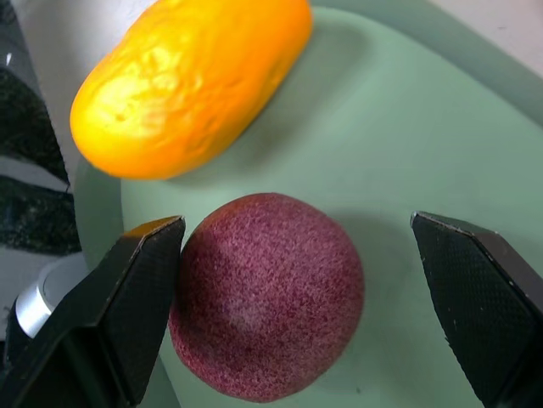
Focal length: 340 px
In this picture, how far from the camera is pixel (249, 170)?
The depth is 15.0 cm.

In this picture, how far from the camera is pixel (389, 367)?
The depth is 9.0 cm.

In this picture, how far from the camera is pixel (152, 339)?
The depth is 7.5 cm.

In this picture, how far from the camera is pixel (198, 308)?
The depth is 8.7 cm.

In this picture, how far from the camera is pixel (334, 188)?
The depth is 13.6 cm.

